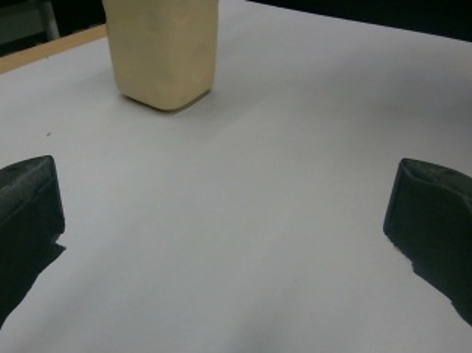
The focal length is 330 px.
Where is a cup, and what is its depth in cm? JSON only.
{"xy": [163, 49], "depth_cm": 26.3}
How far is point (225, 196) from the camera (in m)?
0.23
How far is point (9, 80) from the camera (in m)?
0.36
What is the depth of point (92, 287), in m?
0.17
